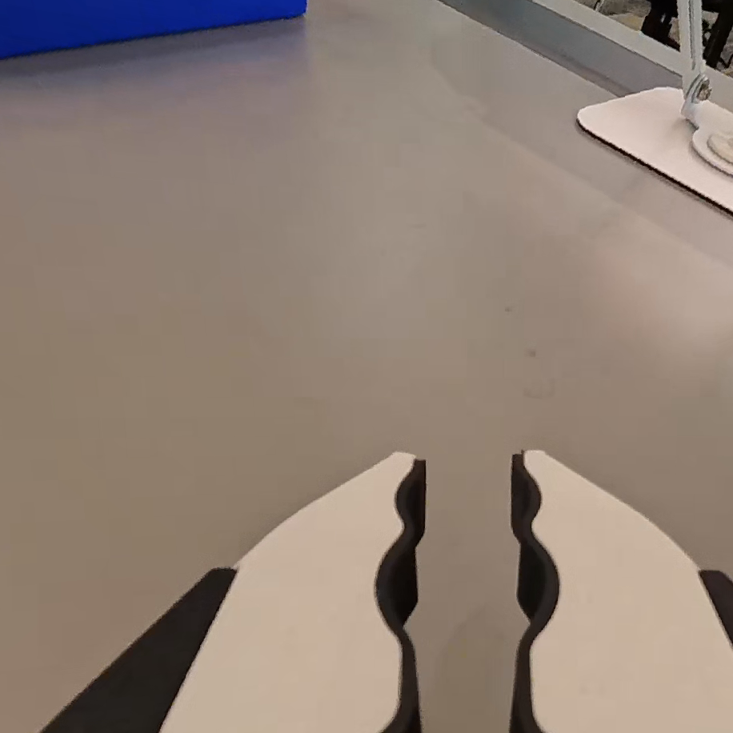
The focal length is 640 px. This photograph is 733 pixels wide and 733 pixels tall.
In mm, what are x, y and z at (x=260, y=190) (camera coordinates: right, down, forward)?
(-48, -82, 375)

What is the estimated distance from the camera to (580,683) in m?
0.066

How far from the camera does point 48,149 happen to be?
1.246ft

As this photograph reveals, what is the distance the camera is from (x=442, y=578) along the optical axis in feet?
0.651

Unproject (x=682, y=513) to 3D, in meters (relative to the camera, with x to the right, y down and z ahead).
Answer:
(0.123, 0.057, 0.226)

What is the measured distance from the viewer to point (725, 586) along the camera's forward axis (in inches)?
3.12

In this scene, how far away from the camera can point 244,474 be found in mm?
228

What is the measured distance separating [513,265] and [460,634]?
21.8 centimetres

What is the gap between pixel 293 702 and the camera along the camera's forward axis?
0.069 metres

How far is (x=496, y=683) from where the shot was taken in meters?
0.170

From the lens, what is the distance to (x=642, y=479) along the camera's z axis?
0.782 ft

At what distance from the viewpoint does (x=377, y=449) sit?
24.1 centimetres

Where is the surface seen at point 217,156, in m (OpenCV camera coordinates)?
(-0.073, -0.102, 0.399)
